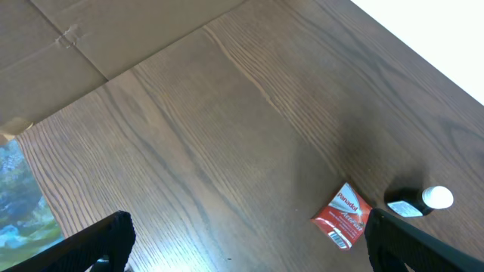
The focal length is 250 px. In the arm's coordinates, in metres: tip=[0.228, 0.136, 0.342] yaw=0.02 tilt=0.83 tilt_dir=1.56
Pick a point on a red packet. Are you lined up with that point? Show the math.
Red packet: pixel (342, 219)
Spot straight below the gripper: (236, 230)
Error right in the picture ~ 0.170 m
Error up in the picture ~ 0.017 m
Picture right, in the arm's axes = (cos(yaw), sin(yaw)) = (cos(0.02), sin(0.02)) = (1.000, 0.020)
Picture up, in the arm's axes = (-sin(yaw), cos(yaw)) = (-0.020, 1.000)
Move = error right * picture right + error up * picture up = 0.170 * (1.000, 0.020) + 0.017 * (-0.020, 1.000) = (0.170, 0.020) m
Goal = tip + move = (0.228, 0.136) + (0.170, 0.020) = (0.398, 0.156) m
Length of the move = sqrt(0.170**2 + 0.020**2) = 0.171 m
Lined up (within 0.02 m)? 0.171 >= 0.02, so no
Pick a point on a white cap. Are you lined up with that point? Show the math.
White cap: pixel (437, 196)
Spot straight below the gripper: (236, 230)
Error right in the picture ~ 0.278 m
Error up in the picture ~ 0.042 m
Picture right, in the arm's axes = (cos(yaw), sin(yaw)) = (cos(0.02), sin(0.02)) = (1.000, 0.020)
Picture up, in the arm's axes = (-sin(yaw), cos(yaw)) = (-0.020, 1.000)
Move = error right * picture right + error up * picture up = 0.278 * (1.000, 0.020) + 0.042 * (-0.020, 1.000) = (0.277, 0.048) m
Goal = tip + move = (0.228, 0.136) + (0.277, 0.048) = (0.505, 0.184) m
Length of the move = sqrt(0.277**2 + 0.048**2) = 0.281 m
Lined up (within 0.02 m)? 0.281 >= 0.02, so no
